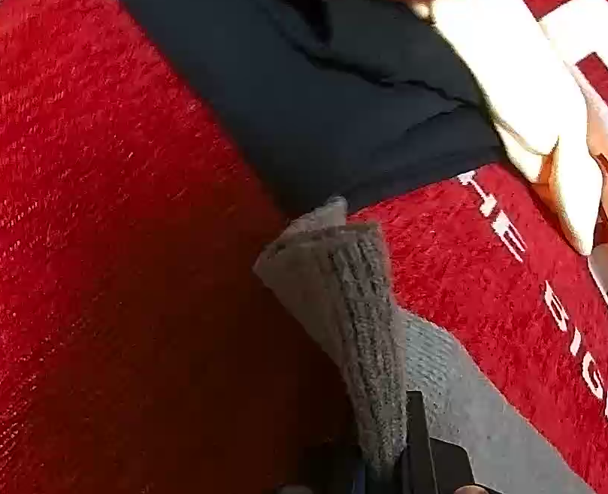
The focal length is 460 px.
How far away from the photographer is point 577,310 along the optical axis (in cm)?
26.6

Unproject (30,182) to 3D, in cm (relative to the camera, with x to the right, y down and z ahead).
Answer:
(-7.9, -1.9, 11.5)

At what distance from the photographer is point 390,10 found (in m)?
0.18

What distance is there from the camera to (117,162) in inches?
5.18

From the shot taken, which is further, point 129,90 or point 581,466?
point 581,466

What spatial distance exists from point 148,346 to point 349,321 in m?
0.06

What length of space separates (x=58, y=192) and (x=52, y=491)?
0.256 ft

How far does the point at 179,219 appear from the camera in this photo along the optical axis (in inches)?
5.29

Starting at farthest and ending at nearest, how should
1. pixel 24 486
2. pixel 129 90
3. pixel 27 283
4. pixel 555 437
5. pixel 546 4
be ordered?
pixel 546 4 → pixel 555 437 → pixel 129 90 → pixel 27 283 → pixel 24 486

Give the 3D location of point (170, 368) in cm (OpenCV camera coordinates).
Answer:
(-3.6, 3.1, 11.6)

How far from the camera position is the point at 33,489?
85 mm

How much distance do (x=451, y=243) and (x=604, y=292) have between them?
0.22 metres

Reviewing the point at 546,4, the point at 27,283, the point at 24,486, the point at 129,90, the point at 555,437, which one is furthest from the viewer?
the point at 546,4

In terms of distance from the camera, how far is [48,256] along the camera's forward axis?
11.1cm

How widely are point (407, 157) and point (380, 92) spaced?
3.1 cm

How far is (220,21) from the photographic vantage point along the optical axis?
0.491 feet

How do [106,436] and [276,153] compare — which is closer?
[106,436]

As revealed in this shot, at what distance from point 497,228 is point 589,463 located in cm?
14.6

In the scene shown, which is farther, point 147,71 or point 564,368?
point 564,368

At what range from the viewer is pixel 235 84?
0.489 ft

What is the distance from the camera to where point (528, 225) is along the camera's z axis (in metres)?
0.27

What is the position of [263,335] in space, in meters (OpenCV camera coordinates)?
(-0.012, 0.025, 0.133)

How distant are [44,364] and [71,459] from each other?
2.3cm
